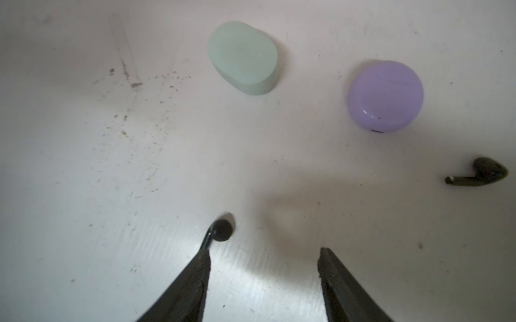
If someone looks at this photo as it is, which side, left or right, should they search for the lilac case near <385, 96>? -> right
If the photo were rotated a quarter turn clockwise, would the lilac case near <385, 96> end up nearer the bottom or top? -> bottom
